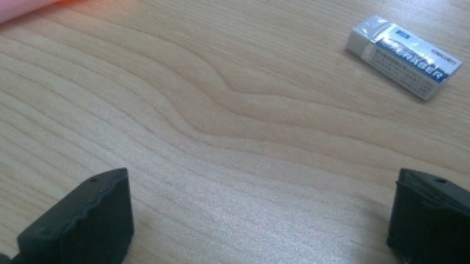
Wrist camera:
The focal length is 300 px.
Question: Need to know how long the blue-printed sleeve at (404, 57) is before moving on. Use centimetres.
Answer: roughly 4.3 cm

